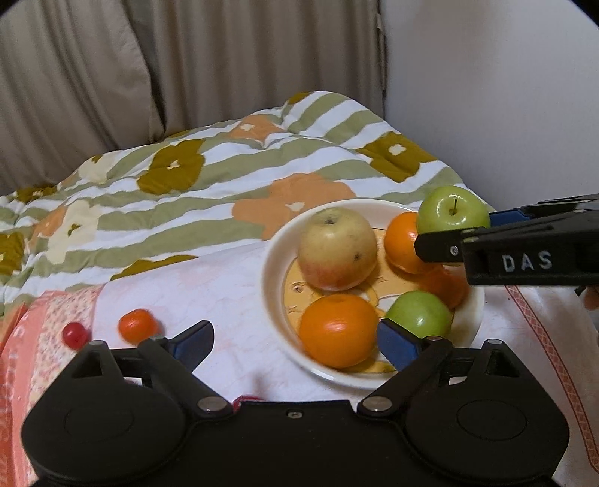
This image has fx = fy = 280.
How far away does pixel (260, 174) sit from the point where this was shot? About 70.7 cm.
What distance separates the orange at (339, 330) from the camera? It's roughly 17.6 cm from the lens.
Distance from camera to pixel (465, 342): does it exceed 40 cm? no
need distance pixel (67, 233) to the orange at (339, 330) Just about 91.8 cm.
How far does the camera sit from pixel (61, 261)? It's roughly 59.8 cm from the lens.
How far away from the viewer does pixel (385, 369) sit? Depth: 19.4 cm.
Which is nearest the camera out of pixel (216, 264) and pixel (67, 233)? Pixel (216, 264), by the look of it.
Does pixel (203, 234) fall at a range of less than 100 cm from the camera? yes
